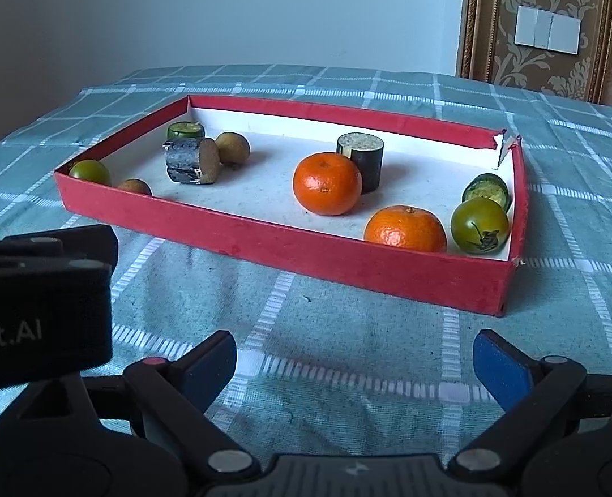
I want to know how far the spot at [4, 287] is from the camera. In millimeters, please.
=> 54 millimeters
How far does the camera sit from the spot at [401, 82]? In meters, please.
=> 0.579 meters
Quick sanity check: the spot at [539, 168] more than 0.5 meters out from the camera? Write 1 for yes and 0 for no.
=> 0
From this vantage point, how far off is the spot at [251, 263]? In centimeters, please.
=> 24.1 centimeters
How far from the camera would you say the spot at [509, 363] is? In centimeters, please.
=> 9.9 centimeters
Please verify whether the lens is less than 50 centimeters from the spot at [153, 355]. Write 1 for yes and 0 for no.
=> 1
